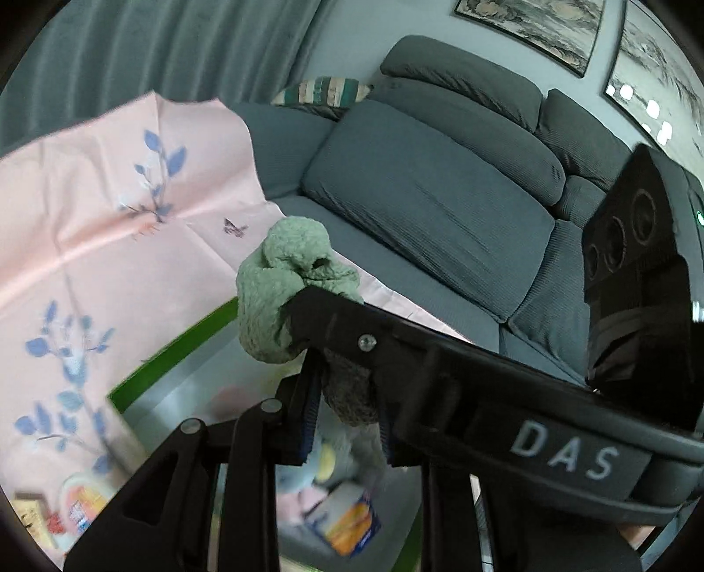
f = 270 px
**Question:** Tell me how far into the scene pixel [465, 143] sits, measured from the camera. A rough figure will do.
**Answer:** Its depth is about 64 centimeters.

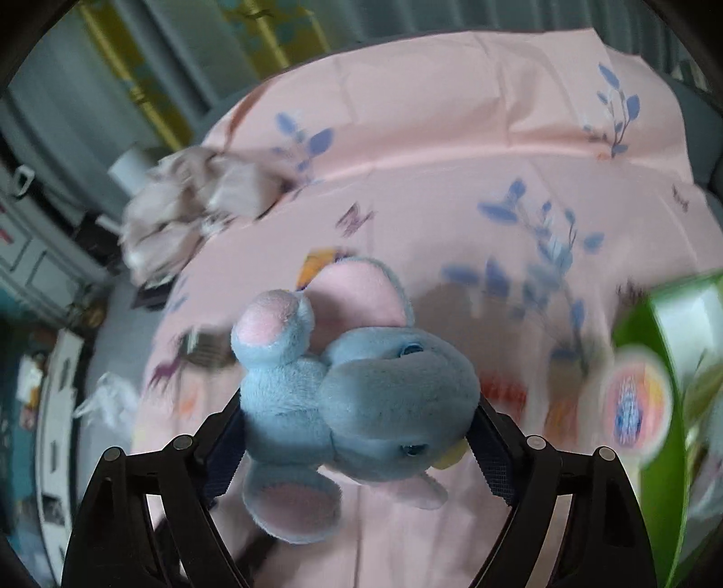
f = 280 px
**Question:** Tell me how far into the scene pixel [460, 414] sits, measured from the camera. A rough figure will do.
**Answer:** Its depth is about 8 centimeters.

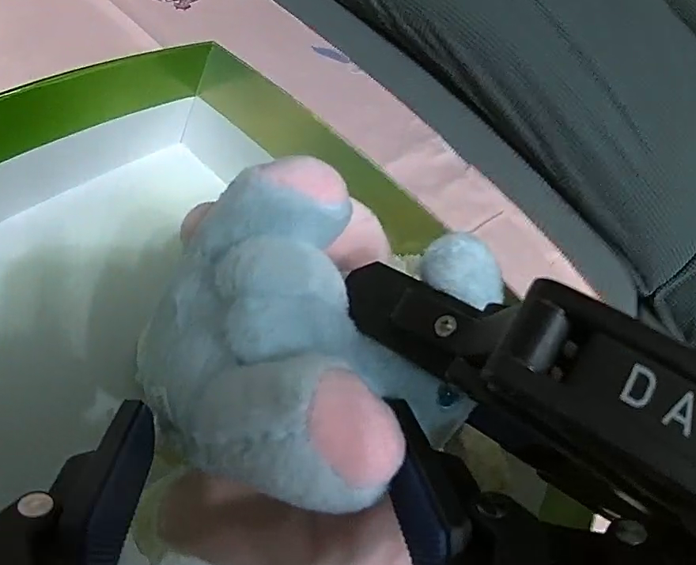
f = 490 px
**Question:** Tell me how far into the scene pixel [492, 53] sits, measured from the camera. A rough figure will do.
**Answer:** Its depth is about 54 centimeters.

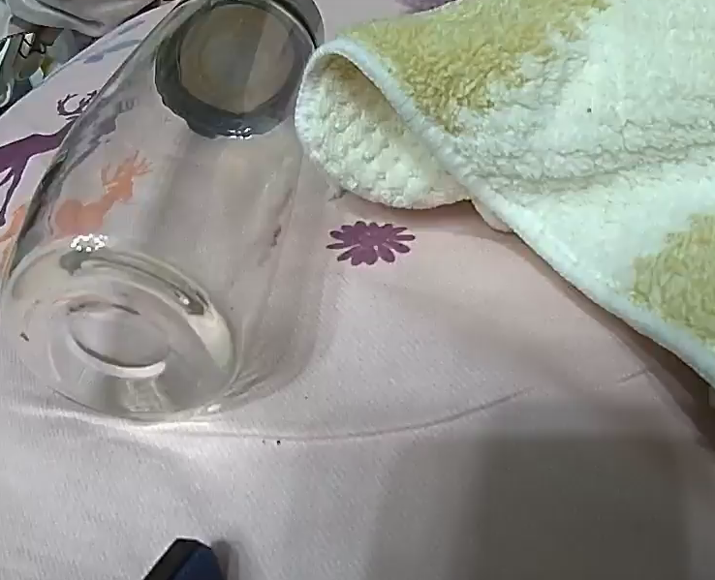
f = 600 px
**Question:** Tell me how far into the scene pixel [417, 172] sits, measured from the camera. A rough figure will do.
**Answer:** Its depth is about 16 centimeters.

